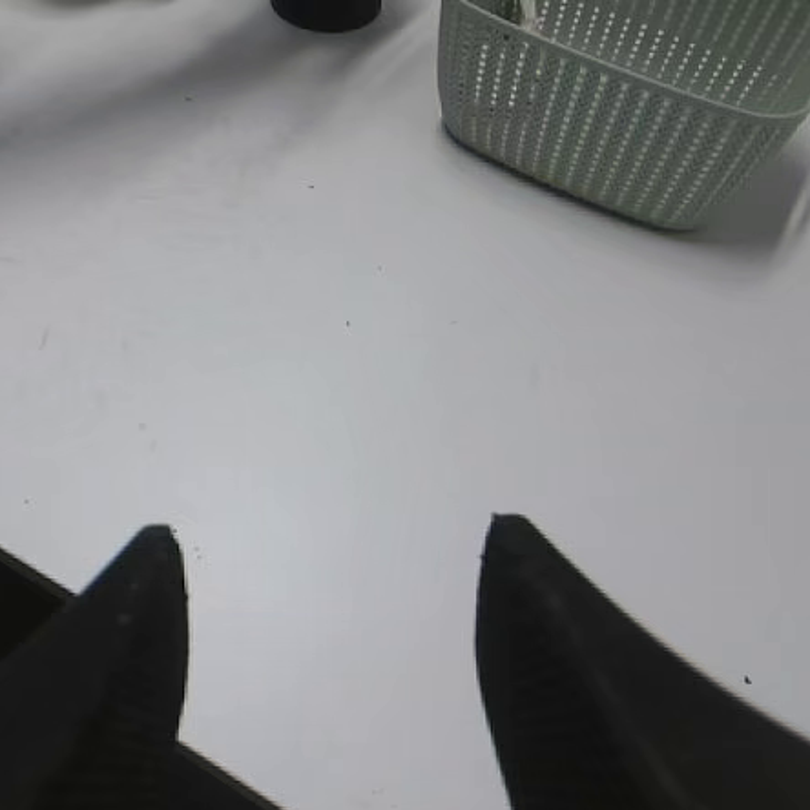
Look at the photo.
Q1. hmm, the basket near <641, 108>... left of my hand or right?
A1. right

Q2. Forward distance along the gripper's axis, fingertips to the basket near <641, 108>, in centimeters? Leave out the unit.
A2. 36.2

